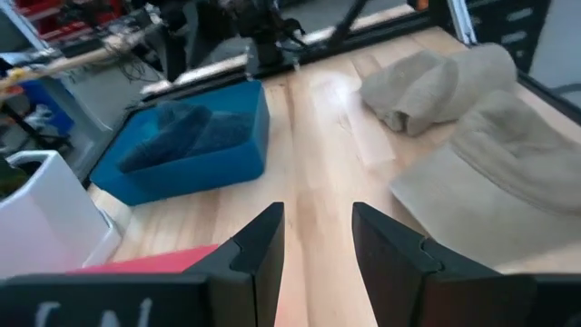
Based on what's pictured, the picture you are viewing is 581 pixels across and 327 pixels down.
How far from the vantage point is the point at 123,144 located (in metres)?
0.51

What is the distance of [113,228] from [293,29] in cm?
65.7

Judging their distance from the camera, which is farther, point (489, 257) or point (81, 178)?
point (81, 178)

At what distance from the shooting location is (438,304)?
55 mm

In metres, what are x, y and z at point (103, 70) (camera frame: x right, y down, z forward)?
(-2.675, -1.359, 4.121)

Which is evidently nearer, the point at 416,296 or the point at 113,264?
the point at 416,296

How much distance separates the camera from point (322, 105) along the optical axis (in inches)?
20.81

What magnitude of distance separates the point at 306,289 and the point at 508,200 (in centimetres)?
20.2

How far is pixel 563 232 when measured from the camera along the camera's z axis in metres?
0.25

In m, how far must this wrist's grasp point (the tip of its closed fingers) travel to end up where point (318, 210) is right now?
0.25

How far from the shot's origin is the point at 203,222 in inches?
15.57

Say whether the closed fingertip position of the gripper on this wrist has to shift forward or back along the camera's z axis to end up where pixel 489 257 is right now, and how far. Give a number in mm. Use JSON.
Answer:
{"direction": "forward", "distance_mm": 150}

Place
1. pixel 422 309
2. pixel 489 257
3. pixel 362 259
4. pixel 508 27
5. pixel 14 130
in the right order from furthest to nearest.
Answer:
pixel 14 130 > pixel 508 27 > pixel 489 257 > pixel 362 259 > pixel 422 309

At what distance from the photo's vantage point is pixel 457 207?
0.27m

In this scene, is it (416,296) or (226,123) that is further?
(226,123)

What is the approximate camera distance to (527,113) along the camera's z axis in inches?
13.13

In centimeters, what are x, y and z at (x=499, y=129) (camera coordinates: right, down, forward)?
(22.9, -4.1, 32.2)

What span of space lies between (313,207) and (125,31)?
2.25 m

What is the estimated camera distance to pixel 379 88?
1.507 feet

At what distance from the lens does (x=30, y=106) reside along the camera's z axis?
327.7 centimetres

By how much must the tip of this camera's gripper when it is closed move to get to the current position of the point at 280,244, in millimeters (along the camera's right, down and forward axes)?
(-14, 6, -16)

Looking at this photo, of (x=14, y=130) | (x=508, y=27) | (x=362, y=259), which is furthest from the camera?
(x=14, y=130)

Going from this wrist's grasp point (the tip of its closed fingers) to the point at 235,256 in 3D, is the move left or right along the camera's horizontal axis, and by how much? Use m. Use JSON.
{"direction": "left", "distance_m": 0.023}

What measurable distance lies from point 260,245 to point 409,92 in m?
0.38

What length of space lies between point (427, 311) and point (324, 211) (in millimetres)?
296

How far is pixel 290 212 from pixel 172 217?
180 millimetres

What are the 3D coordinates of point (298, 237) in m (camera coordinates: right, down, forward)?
(0.006, 0.081, 0.336)
